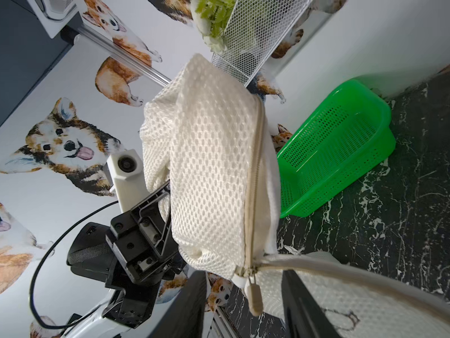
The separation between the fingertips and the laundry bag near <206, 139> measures 0.08 meters.
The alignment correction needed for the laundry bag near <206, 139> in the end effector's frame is 0.02 meters left and 0.05 meters up.
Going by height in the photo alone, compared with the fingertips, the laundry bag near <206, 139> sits higher.
